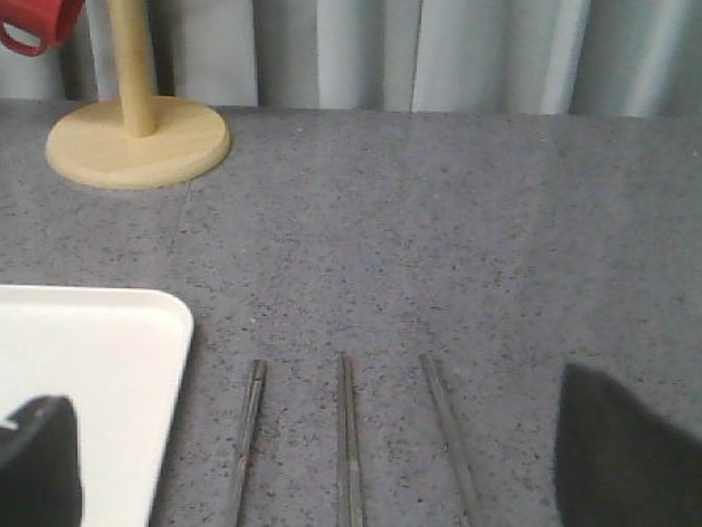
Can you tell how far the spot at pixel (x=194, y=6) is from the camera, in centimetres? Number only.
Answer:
64.5
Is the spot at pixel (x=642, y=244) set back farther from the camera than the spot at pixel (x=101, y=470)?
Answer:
Yep.
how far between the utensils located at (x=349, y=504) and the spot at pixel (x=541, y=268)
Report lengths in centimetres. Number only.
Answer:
22.9
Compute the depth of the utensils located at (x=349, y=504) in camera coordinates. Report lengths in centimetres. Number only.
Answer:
35.7
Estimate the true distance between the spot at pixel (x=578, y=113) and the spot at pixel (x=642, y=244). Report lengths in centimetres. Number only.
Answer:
21.7
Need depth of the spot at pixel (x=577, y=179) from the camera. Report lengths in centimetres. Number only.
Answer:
61.5
